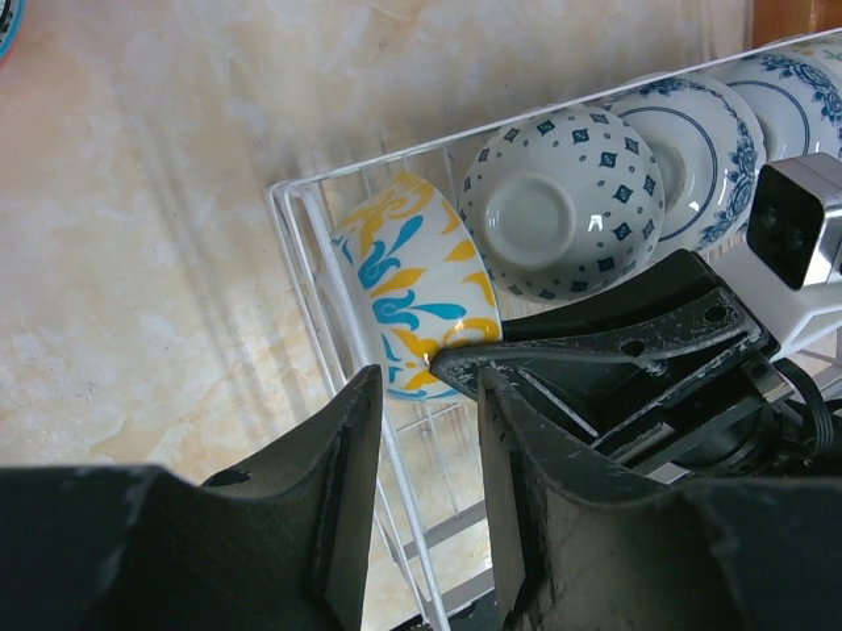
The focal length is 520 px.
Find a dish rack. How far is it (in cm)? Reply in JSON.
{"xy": [329, 196], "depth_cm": 33.0}
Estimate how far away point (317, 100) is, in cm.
31.4
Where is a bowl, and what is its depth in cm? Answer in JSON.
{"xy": [411, 263], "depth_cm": 20.5}
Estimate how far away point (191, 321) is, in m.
0.315
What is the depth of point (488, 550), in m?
0.455
